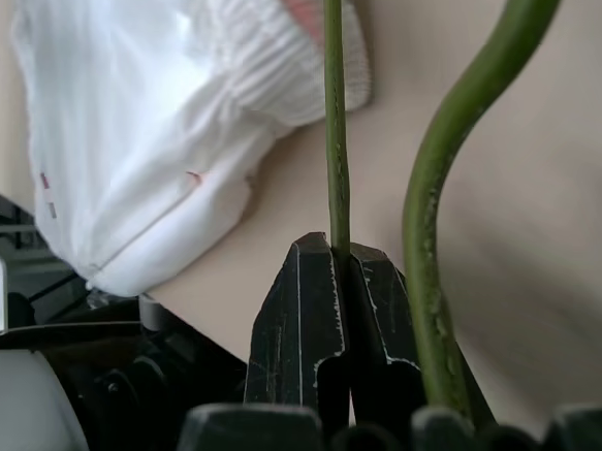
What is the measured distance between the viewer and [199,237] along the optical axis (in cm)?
19.2

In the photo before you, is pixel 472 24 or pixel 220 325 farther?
pixel 220 325

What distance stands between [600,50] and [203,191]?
138mm

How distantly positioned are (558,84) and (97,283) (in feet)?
0.925

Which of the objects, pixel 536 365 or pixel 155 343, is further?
pixel 155 343

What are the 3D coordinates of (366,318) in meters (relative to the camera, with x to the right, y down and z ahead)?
(0.010, 0.015, 0.066)

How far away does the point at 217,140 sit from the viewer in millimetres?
161

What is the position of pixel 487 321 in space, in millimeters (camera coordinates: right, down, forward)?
(53, 27, 115)

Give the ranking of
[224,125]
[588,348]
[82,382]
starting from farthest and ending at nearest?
[82,382], [224,125], [588,348]

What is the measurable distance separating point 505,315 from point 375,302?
0.218 feet

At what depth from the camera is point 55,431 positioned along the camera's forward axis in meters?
0.241

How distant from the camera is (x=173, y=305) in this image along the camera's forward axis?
0.224 metres

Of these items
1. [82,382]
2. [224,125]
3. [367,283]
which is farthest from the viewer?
[82,382]

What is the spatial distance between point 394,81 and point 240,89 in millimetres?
52

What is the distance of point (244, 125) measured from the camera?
159 mm

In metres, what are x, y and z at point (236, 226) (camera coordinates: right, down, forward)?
(-0.029, 0.000, 0.184)

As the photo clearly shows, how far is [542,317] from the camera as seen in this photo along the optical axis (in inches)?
4.17

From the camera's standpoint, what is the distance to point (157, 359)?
13.63 inches

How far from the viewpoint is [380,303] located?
65mm

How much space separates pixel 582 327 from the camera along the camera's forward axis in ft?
0.328

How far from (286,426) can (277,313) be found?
0.86 inches

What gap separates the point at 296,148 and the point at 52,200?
0.862ft

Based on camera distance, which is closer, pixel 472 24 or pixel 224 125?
pixel 472 24
